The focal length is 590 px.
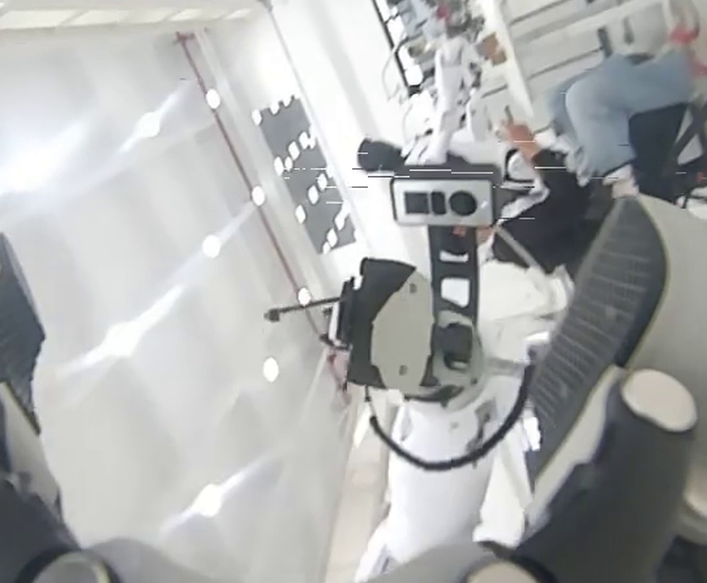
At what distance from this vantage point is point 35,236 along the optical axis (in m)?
4.932

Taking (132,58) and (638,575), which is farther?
(132,58)

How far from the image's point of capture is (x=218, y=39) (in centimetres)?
717.1

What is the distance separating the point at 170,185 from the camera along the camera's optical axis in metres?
6.453

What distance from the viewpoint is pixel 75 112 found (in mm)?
5568

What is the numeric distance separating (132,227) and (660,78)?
5099 mm

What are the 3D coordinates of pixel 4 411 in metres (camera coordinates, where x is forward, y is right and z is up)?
(0.080, -0.049, -0.016)

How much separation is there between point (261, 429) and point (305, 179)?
3187mm

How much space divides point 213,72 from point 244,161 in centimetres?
125.9

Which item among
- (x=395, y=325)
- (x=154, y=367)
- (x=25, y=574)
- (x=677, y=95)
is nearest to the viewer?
(x=25, y=574)

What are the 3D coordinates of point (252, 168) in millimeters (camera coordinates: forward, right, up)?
(7656, -1404, 1710)

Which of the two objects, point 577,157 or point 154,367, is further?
point 154,367

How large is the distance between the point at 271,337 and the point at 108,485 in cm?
275.1

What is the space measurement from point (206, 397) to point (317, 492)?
1.863m

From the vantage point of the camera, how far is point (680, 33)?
218.6 cm

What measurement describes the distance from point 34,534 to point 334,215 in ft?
25.712

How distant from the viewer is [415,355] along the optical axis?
30.9 centimetres

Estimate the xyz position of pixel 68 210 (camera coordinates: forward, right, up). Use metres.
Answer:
(5.260, -2.754, 0.793)

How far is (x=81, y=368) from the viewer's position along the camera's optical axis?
5006 mm

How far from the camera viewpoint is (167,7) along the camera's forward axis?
634.9cm

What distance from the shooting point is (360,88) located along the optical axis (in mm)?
7039

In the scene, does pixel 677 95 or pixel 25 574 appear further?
pixel 677 95

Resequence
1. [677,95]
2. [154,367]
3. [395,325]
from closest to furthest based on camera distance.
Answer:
[395,325] → [677,95] → [154,367]
